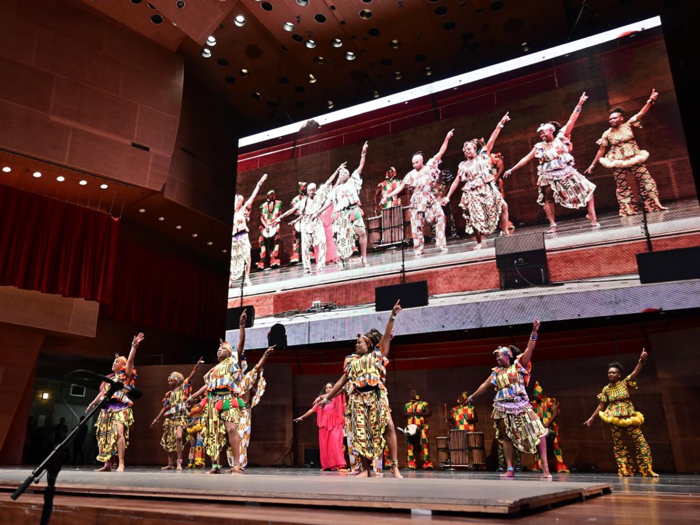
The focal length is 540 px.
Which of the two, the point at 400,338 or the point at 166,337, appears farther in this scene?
the point at 166,337

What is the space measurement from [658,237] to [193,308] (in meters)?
13.6

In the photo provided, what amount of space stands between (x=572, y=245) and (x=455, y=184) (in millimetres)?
2813

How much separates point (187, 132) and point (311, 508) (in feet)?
46.6

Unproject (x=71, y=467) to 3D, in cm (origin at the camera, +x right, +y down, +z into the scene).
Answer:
(-544, 401, 1036)

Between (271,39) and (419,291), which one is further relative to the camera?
(271,39)

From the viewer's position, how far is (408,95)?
43.4ft

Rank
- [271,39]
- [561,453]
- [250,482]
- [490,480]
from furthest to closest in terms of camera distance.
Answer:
[271,39] → [561,453] → [490,480] → [250,482]

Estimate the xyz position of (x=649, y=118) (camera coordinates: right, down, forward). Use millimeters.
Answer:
(5699, -2739, 10440)

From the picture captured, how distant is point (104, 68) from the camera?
1257 cm

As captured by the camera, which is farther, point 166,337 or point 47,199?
point 166,337

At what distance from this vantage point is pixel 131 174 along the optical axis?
12818 millimetres

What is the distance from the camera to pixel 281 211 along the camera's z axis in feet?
45.6

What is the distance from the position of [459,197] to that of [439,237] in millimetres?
968

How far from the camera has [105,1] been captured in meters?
12.4

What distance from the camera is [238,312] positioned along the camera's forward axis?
13.4 m

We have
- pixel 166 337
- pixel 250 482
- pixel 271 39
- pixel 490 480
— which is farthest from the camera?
pixel 166 337

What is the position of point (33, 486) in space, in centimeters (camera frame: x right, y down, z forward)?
(-234, 165, 391)

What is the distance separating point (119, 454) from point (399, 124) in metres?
9.30

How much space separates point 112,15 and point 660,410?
14.2 metres

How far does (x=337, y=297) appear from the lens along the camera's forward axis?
40.2ft

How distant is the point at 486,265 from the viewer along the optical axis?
11.0 m

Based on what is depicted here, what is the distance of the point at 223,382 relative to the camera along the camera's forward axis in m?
6.99
